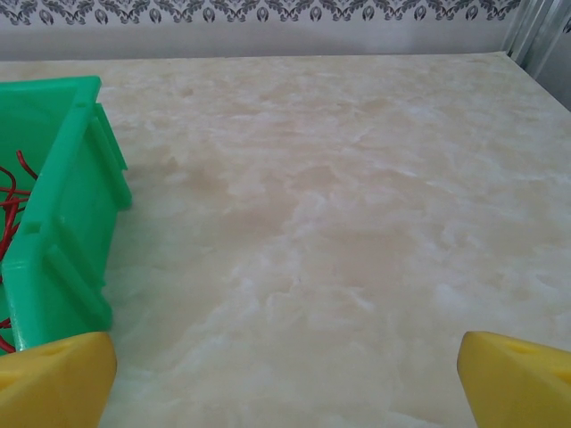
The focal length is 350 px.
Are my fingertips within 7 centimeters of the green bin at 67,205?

No.

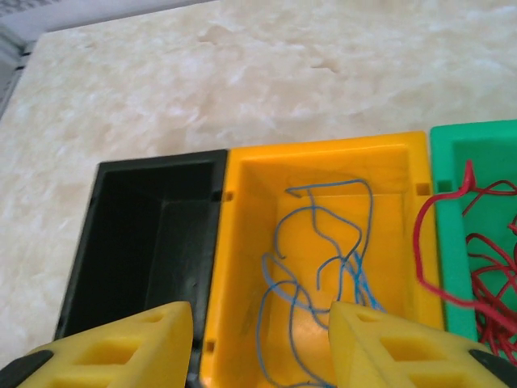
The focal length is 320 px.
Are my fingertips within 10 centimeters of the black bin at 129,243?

No.

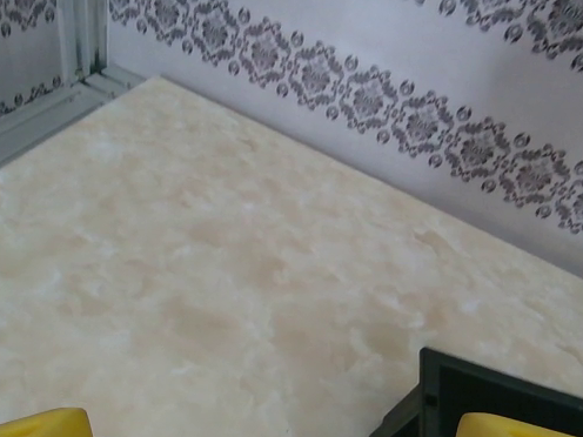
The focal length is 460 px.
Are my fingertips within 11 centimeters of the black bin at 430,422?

No.

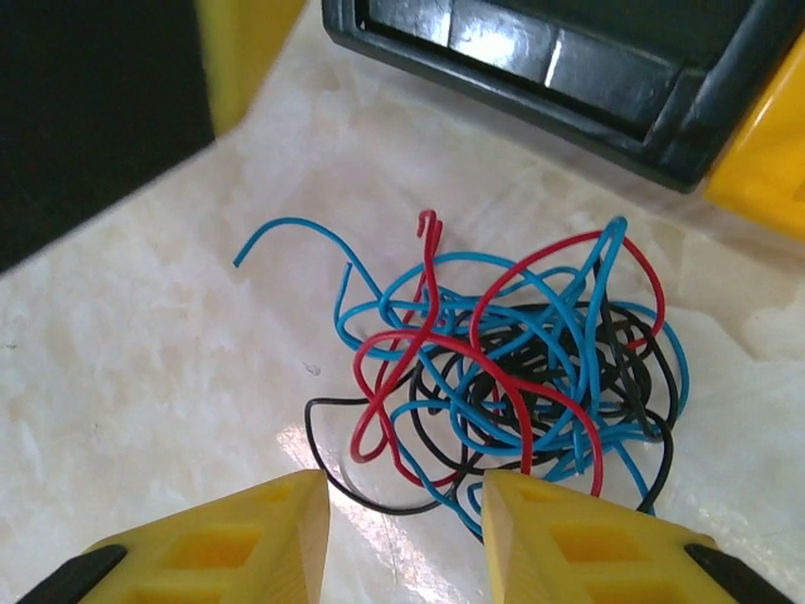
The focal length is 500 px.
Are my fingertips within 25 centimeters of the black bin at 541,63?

Yes.

